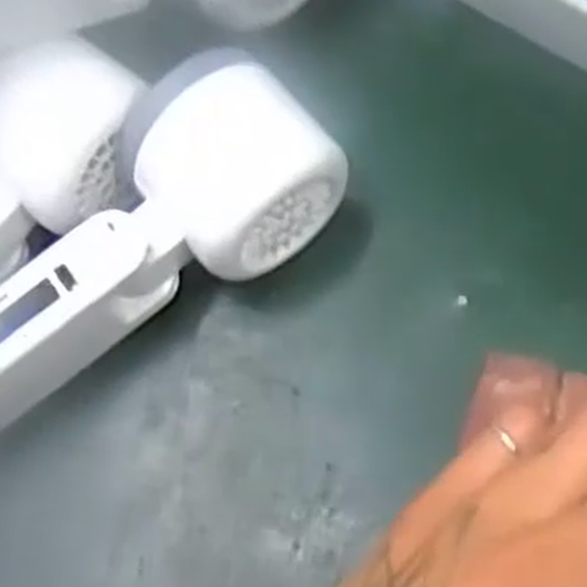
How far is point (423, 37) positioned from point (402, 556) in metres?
0.207

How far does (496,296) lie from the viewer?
1.090ft

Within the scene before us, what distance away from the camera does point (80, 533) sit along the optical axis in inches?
12.74

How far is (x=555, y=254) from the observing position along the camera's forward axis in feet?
1.103

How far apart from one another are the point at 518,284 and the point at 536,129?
0.062m

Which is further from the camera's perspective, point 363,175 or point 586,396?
point 363,175

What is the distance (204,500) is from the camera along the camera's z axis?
12.72 inches

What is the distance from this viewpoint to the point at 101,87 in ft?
1.095

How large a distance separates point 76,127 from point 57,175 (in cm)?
1.7

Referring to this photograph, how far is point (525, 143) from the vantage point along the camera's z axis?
0.354 m

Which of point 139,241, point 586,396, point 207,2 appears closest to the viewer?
point 586,396

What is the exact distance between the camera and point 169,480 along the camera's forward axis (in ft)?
1.071

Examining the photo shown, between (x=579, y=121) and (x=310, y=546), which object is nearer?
(x=310, y=546)

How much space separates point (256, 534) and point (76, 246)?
107 mm

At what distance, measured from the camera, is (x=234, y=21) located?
349 millimetres

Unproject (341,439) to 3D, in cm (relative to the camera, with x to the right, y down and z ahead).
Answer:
(1.6, 4.9, 32.4)

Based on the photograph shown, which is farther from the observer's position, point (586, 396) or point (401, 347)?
point (401, 347)

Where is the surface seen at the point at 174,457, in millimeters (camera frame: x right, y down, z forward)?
(-39, 54, 329)

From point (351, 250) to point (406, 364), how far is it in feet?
0.147

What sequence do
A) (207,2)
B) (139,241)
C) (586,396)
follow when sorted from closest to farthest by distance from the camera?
(586,396) < (139,241) < (207,2)

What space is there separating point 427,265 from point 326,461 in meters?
0.075

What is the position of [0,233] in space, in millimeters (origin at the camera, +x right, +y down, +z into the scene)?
(-94, -19, 328)

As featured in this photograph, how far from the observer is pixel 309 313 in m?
0.338
